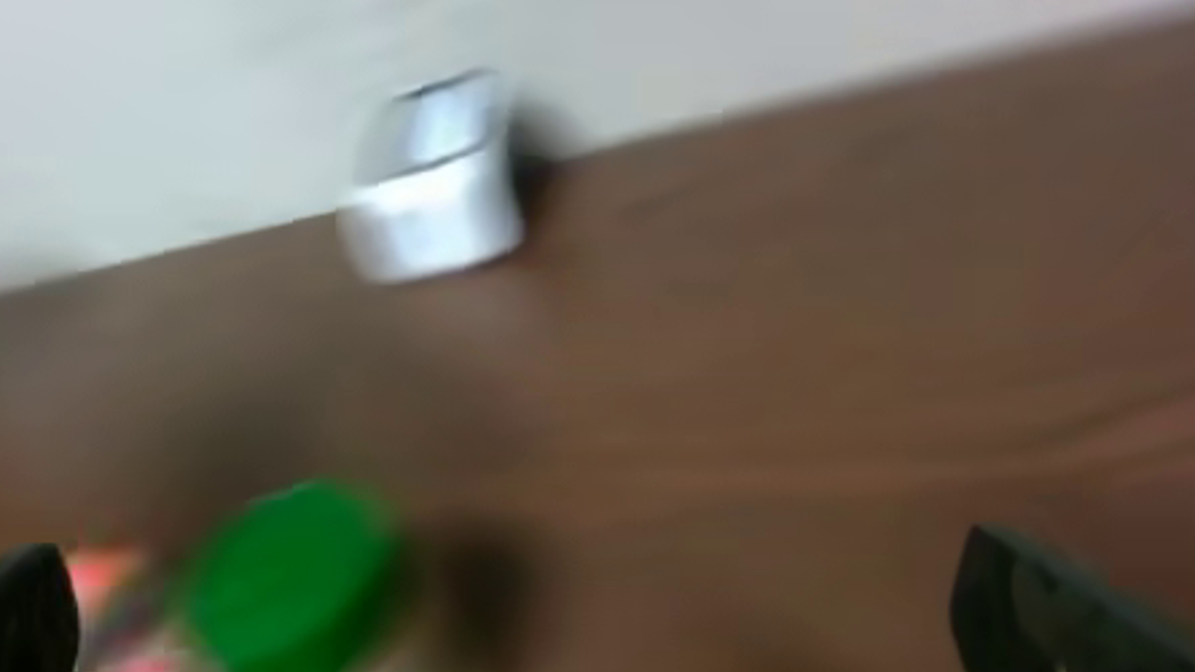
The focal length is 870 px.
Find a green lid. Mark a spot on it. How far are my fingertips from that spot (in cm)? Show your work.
Where the fingertips would meet: pixel (497, 611), depth ≈ 9.5 cm
Green lid: pixel (288, 595), depth ≈ 23.6 cm
Forward = object depth - fingertip depth = 23.6 - 9.5 = 14.1 cm
Right of the fingertips ≈ -5.7 cm
Down from the fingertips ≈ 4.8 cm
Straight-line distance = sqrt(forward^2 + right^2 + down^2) = sqrt(14.1^2 + (-5.7)^2 + 4.8^2) = 15.9 cm
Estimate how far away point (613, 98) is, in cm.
60.5
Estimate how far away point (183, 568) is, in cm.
39.6
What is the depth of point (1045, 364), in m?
0.309
